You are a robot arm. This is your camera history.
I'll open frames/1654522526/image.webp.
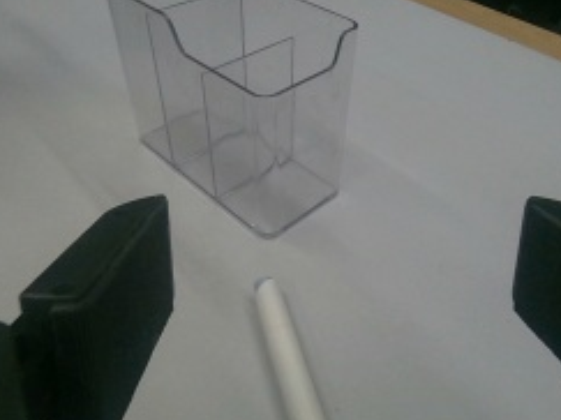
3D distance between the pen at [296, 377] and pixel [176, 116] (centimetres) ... 14.7
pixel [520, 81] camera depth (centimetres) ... 39.1
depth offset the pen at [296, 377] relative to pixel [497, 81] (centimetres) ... -18.9
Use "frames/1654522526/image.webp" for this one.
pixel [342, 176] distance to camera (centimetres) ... 30.6
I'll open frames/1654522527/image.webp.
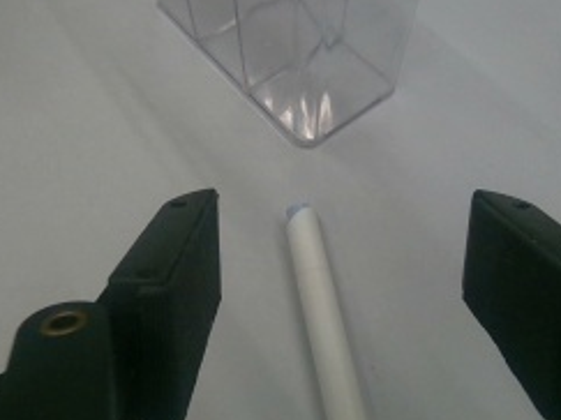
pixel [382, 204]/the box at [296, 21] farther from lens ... pixel [382, 204]
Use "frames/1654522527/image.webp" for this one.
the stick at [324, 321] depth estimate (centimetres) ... 17.8
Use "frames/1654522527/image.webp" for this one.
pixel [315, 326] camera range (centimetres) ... 17.9
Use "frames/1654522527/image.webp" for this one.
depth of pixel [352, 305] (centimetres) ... 18.9
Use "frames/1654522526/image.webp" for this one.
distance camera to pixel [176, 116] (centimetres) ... 26.8
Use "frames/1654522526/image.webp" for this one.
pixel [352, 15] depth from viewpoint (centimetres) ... 48.0
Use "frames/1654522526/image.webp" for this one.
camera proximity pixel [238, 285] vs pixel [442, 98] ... pixel [238, 285]
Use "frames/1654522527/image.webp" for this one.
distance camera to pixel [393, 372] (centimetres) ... 17.8
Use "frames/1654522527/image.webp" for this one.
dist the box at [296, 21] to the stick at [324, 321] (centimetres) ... 10.2
